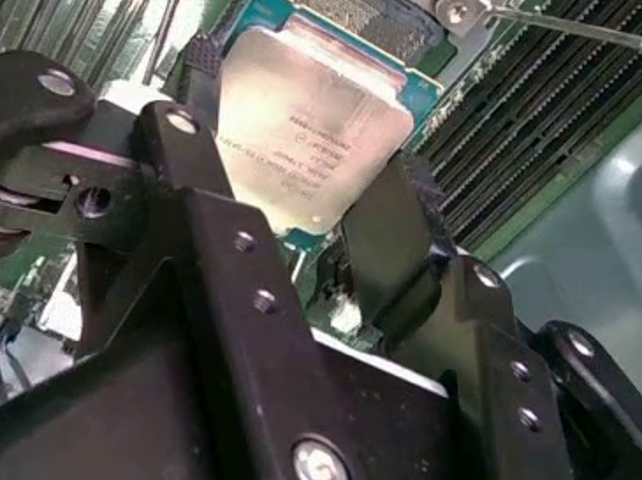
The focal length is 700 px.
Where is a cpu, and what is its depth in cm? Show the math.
Position in the image: (308, 134)
Endpoints: (220, 71), (378, 173)
Size in pixels = √((378 - 220)² + (173 - 71)²) = 188 px
Real size ≈ 4.2 cm
Distance = focal length · real size / size in pixels = 700 · 4.2 / 188 = 15.6 cm
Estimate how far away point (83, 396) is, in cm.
6.5
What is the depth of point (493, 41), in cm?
18.5
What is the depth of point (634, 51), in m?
0.18
